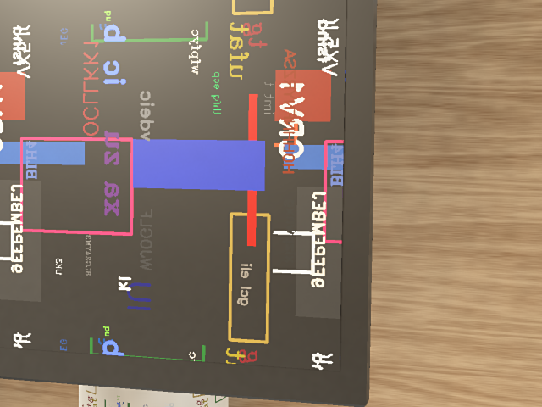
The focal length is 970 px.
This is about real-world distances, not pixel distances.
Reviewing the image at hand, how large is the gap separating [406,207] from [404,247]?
19mm

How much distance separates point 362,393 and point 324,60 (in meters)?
0.110

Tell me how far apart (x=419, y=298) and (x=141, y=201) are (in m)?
0.183

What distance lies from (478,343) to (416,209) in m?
0.070

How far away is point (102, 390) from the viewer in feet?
1.422

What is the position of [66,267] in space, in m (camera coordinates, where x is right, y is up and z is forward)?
(-0.073, -0.023, 0.344)

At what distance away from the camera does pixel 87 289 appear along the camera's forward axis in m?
0.342

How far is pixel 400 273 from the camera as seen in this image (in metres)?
0.470

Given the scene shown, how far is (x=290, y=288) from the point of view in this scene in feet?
1.067

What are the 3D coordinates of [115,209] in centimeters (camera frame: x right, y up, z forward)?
(-5.4, -0.2, 33.8)

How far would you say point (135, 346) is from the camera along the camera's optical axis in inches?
13.36

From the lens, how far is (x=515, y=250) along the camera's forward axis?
0.455m

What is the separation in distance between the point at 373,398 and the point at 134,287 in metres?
0.183

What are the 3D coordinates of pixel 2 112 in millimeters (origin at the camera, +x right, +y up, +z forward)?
(-97, 33, 346)

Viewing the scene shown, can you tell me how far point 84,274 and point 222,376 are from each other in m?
0.061

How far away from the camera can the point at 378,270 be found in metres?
0.473

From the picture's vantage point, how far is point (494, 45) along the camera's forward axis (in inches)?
17.83

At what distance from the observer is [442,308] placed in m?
0.466
